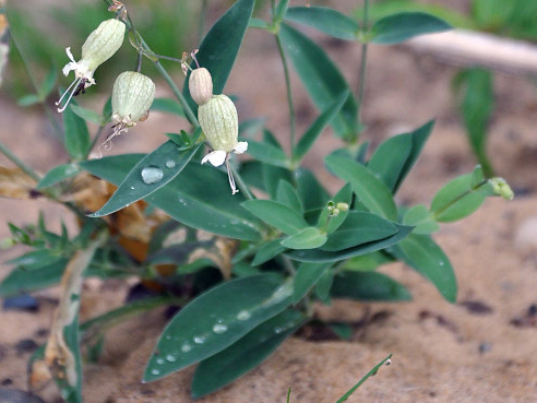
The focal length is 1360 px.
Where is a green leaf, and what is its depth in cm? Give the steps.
Position in the image: (216, 321)
Edges: (143, 376), (289, 282)
Size in the image = √((289 - 143)² + (376 - 282)²) = 174 px
Actual size ≈ 4.2 cm
Depth = focal length × actual size / size in the image = 1360 × 4.2 / 174 = 32.8 cm
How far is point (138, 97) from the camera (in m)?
0.30
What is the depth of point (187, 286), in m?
0.36
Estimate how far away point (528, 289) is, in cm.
38.2
